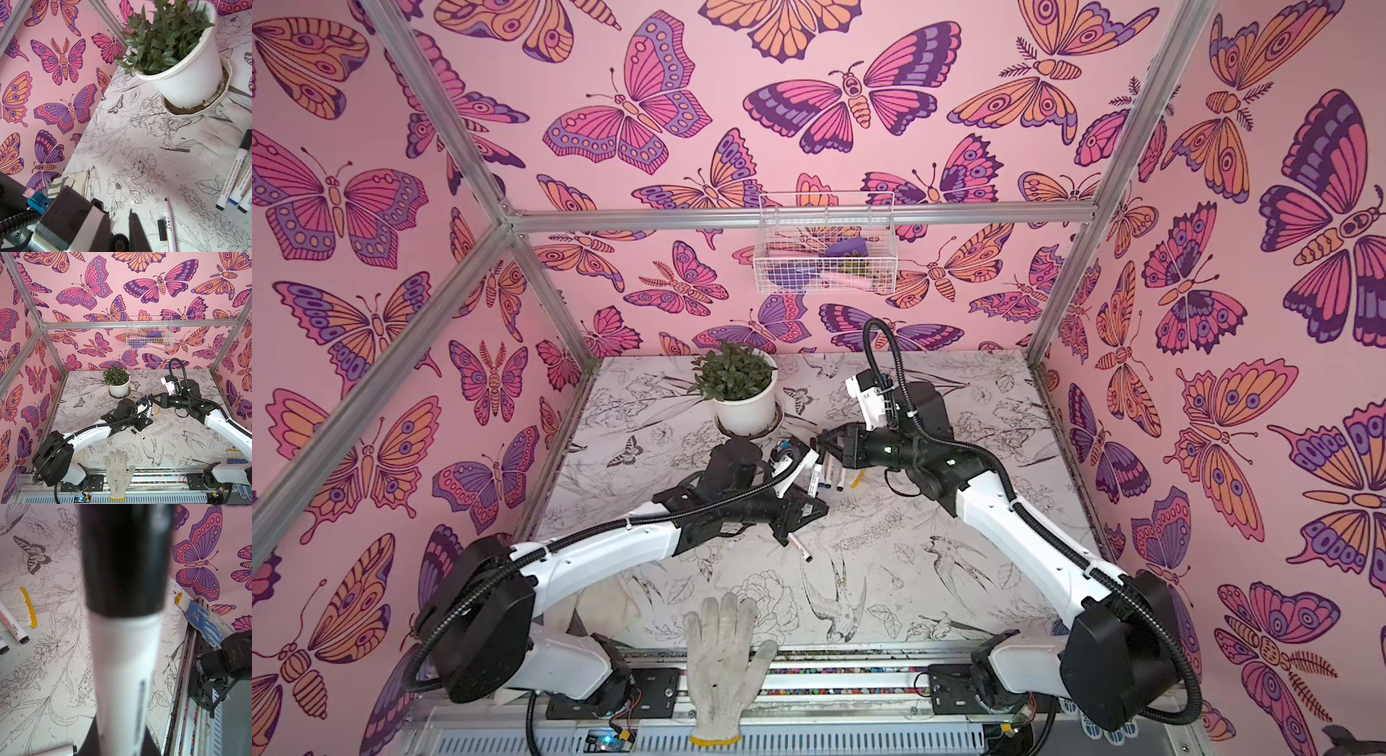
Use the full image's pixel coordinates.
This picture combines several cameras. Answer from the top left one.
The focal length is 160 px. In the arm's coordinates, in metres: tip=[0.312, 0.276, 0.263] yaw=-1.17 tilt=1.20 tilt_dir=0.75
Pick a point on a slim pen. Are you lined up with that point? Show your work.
Slim pen: pixel (170, 235)
Going straight down, the gripper lands at: (223, 242)
Offset right in the picture: about -0.083 m
Offset up in the picture: about 0.012 m
Picture right, in the arm's axes = (cos(yaw), sin(yaw)) = (cos(-1.17), sin(-1.17)) = (0.390, -0.921)
Picture up, in the arm's axes = (-sin(yaw), cos(yaw)) = (0.921, 0.390)
Move = offset right * picture right + offset up * picture up = -0.083 * (0.390, -0.921) + 0.012 * (0.921, 0.390) = (-0.021, 0.081) m
Goal = tip + move = (0.312, 0.276) + (-0.021, 0.081) = (0.291, 0.357) m
Length of the move = sqrt((-0.021)^2 + 0.081^2) = 0.084 m
Lined up (within 0.02 m)? 0.084 >= 0.02, so no
